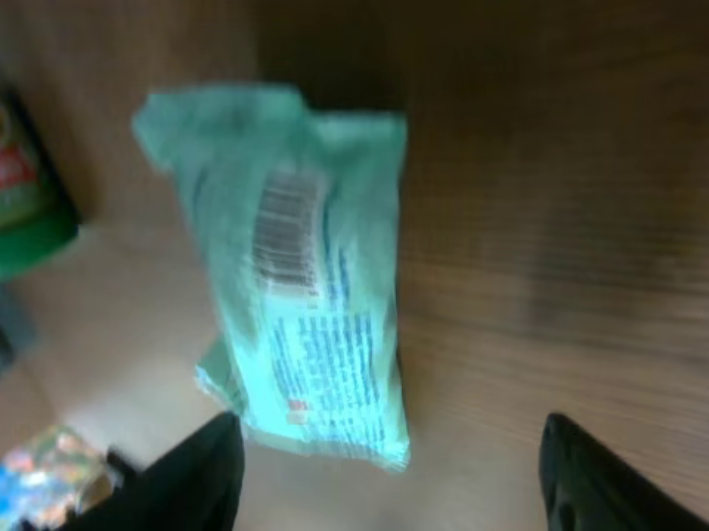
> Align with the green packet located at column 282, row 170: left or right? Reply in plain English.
From what I can see, left.
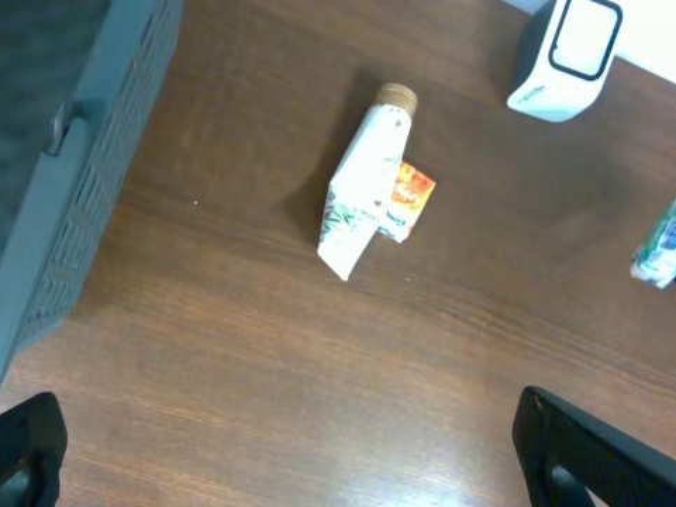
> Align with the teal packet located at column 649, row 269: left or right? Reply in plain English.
From what I can see, right.
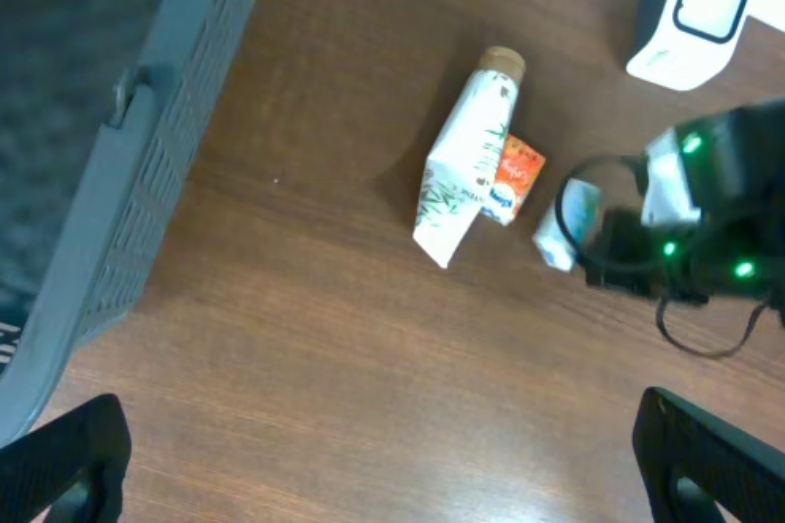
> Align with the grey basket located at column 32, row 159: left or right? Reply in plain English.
From what I can see, left.
